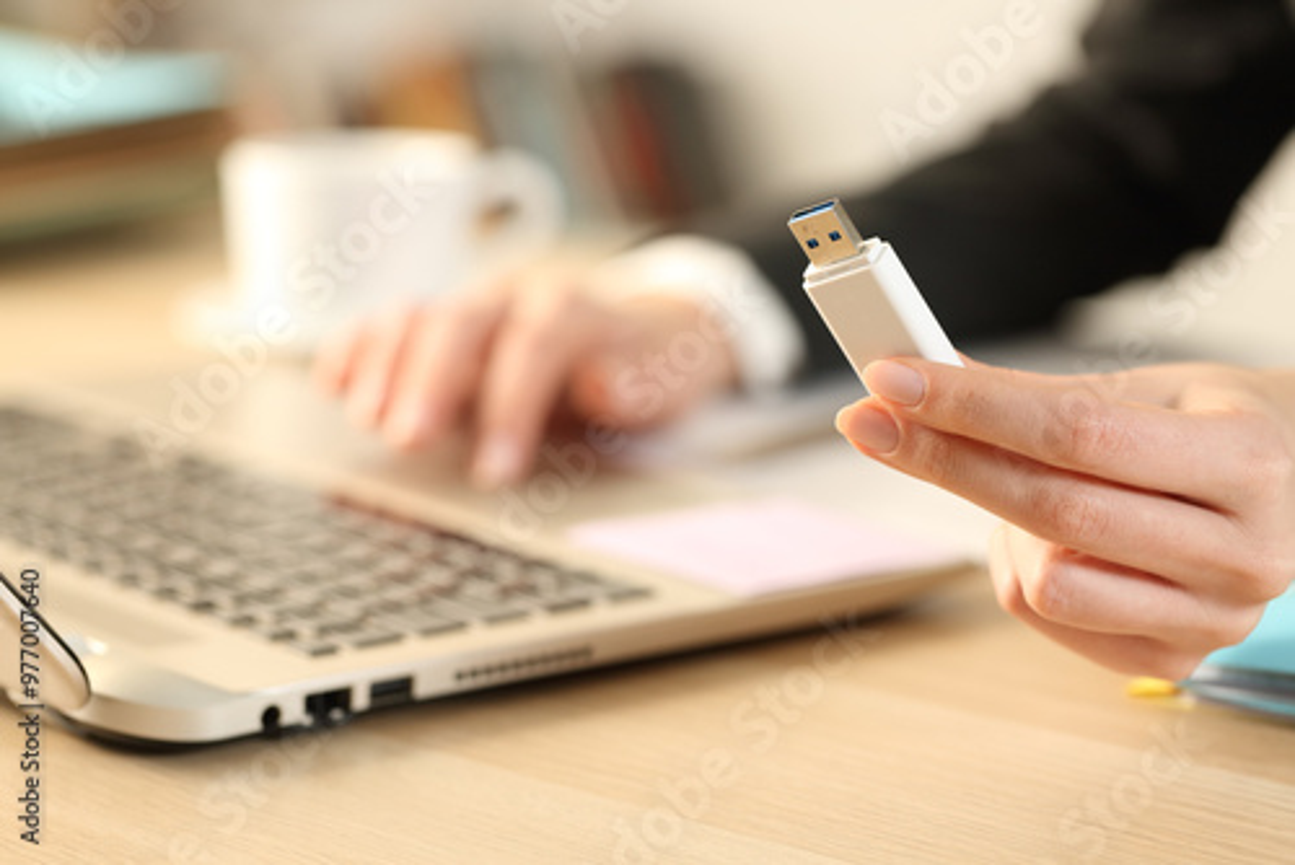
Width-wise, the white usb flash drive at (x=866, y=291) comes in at 18 mm.
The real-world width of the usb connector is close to 11 mm.
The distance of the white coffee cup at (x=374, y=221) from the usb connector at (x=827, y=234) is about 444 mm.
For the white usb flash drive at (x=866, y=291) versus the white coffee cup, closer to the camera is the white usb flash drive.
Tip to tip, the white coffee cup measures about 120 mm.
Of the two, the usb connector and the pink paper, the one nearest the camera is the usb connector.
